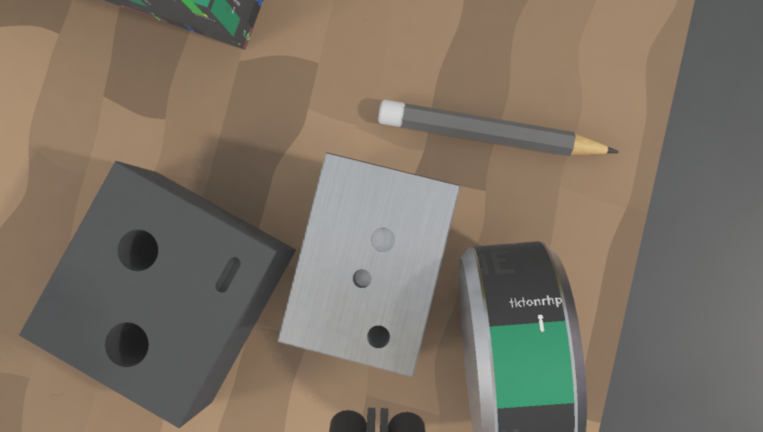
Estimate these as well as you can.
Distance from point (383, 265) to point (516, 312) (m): 0.05
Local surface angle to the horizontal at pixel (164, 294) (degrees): 0
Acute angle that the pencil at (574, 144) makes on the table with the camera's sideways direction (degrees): 10
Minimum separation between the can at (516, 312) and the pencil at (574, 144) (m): 0.05
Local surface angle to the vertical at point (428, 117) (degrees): 90
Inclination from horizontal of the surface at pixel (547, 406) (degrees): 14
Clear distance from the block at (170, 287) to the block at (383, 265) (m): 0.01
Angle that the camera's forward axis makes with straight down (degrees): 4
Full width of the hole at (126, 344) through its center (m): 0.02
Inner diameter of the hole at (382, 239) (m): 0.01
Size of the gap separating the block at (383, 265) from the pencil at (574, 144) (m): 0.02
